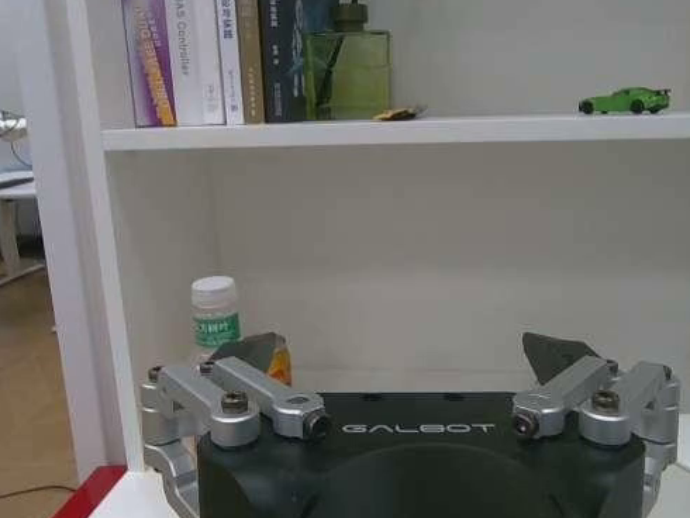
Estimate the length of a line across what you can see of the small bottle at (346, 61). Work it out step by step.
Real size: about 8.8 cm
Opposite edges: (306, 61), (390, 61)
Size in pixels = 390 - 306 = 84 px
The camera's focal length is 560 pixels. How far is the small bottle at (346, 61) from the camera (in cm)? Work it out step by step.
Distance = focal length * real size / size in pixels = 560 * 8.8 / 84 = 58.7 cm
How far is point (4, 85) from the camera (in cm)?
424.4
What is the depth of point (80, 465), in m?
0.854
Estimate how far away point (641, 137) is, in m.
0.449
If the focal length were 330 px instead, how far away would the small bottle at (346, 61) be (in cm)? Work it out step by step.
Distance = focal length * real size / size in pixels = 330 * 8.8 / 84 = 34.6 cm
